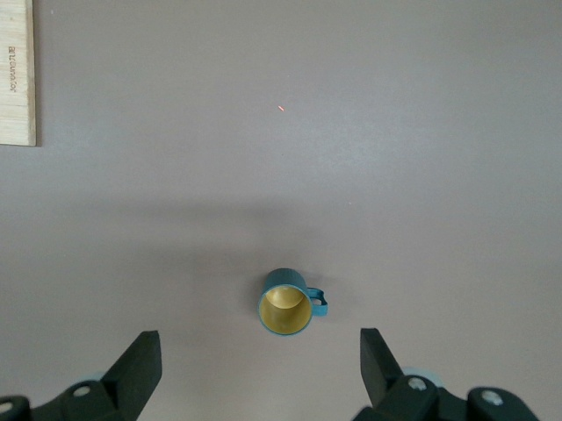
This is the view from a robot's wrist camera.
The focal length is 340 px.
Checking: how far is point column 365, row 87 from my camera right now? Answer in a sentence. Answer: Measured from the camera, point column 365, row 87 is 0.553 m away.
How far is point column 307, row 230 away from point column 417, row 155? Reply in plain English. Answer: Straight-line distance, point column 307, row 230 to point column 417, row 155: 0.222 m.
What distance is point column 307, row 230 from the camera at? Answer in a sentence. Answer: The z-distance from the camera to point column 307, row 230 is 0.584 m.
Depth estimate for point column 104, row 203, please. Answer in a sentence. Answer: The camera is separated from point column 104, row 203 by 0.585 m.
Next, the distance between point column 275, row 404 and point column 382, row 31. Answer in a sentence. Answer: Measured point to point, point column 275, row 404 and point column 382, row 31 are 0.676 m apart.
How far does point column 417, row 155 lie from the point of view of this shot? Answer in a sentence. Answer: The camera is separated from point column 417, row 155 by 0.564 m.
Which is further into the scene, point column 275, row 404 or point column 382, row 31? Answer in a sentence. Answer: In this photo, of point column 275, row 404 and point column 382, row 31, the more distant one is point column 275, row 404.
i need the depth for point column 541, row 249
Answer in a sentence. Answer: The scene depth at point column 541, row 249 is 0.578 m.
